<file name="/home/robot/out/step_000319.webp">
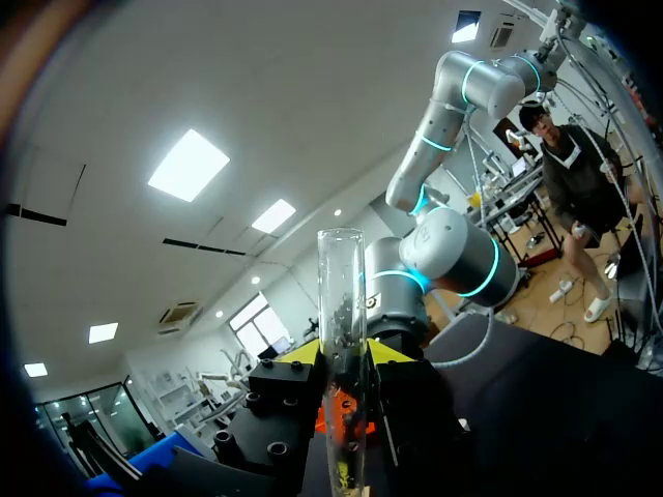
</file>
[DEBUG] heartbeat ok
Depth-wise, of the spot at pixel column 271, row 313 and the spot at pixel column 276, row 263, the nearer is the spot at pixel column 276, row 263.
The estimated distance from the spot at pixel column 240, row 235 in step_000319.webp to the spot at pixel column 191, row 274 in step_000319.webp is 3 ft.
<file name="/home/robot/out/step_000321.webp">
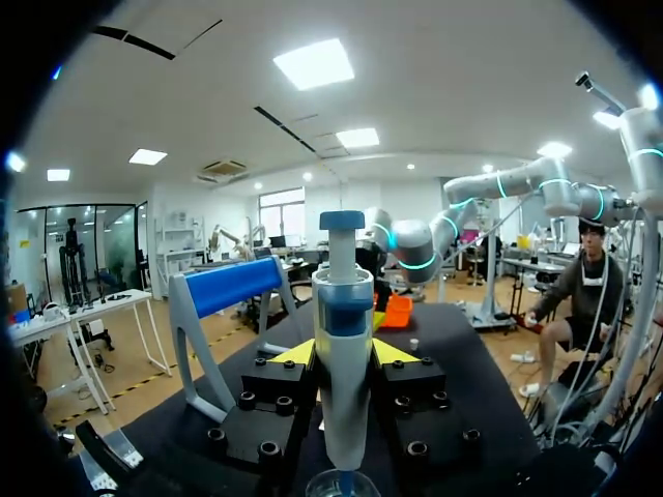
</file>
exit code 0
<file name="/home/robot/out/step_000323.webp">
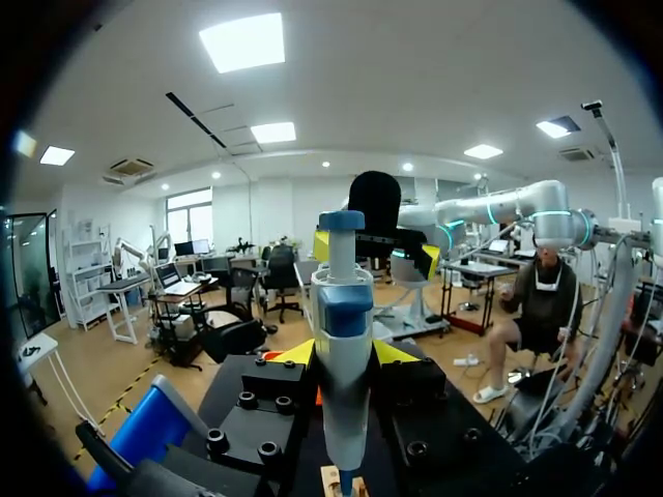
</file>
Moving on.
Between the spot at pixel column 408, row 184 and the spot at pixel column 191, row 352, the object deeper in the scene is the spot at pixel column 408, row 184.
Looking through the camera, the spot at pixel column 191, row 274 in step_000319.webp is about 9 ft away.
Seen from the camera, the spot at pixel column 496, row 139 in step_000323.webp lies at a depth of 8 ft.
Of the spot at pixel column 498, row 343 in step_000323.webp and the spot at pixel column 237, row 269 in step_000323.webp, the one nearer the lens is the spot at pixel column 498, row 343 in step_000323.webp.
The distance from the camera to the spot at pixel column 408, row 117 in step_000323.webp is 8 ft.
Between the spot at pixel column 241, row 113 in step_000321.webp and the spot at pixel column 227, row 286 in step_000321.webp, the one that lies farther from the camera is the spot at pixel column 241, row 113 in step_000321.webp.
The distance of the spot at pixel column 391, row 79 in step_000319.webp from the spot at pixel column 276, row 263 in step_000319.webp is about 14 ft.
